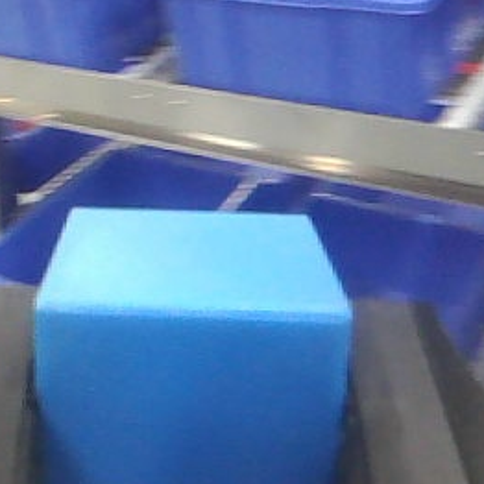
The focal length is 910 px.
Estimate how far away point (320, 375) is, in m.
0.09
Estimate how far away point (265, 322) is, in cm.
9.1
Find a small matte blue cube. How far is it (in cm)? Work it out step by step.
Position in the image: (193, 331)
Endpoints: (37, 388), (343, 399)
Apparent size = sqrt((343 - 37)^2 + (399 - 388)^2) = 306 px
Physical size: about 3.2 cm
Distance = focal length * physical size / apparent size = 910 * 3.2 / 306 = 9.5 cm
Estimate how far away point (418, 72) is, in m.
1.02
